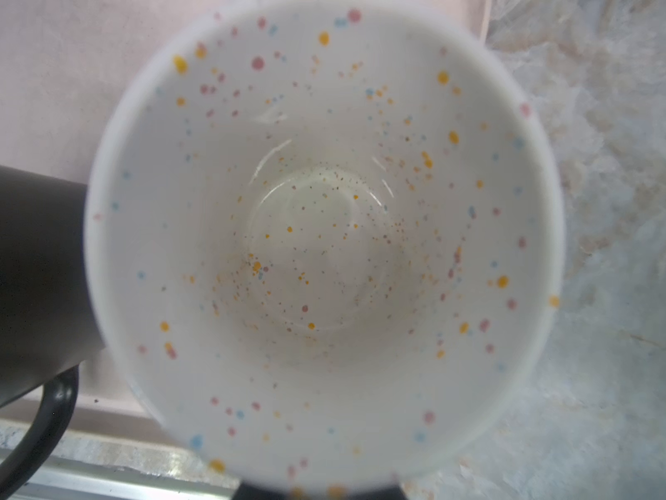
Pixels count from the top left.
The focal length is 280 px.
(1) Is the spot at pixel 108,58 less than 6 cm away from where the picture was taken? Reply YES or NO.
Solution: NO
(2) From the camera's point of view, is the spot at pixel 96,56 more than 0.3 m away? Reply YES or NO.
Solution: NO
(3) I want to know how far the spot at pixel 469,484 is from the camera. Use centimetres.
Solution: 17.4 cm
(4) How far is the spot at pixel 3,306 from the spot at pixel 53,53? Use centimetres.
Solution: 14.5 cm
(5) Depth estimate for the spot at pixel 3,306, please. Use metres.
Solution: 0.068 m
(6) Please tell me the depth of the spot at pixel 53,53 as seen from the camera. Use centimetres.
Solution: 13.9 cm
